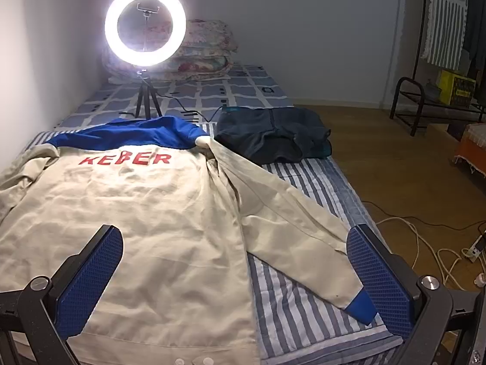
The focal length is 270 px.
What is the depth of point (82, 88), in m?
1.173
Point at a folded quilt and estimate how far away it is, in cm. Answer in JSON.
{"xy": [206, 52], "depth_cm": 135.9}
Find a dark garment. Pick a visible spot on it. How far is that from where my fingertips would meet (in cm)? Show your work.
Where the fingertips would meet: pixel (234, 222), depth ≈ 12.9 cm
Dark garment: pixel (275, 134), depth ≈ 70.1 cm
Ahead = object depth − fingertip depth = 70.1 − 12.9 = 57.2 cm
Right of the fingertips ≈ 11.3 cm
Down from the fingertips ≈ -7.7 cm
Straight-line distance = √(ahead² + right² + down²) = √(57.2² + 11.3² + (-7.7)²) = 58.8 cm
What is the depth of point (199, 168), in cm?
63.7
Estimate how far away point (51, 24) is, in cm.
81.5
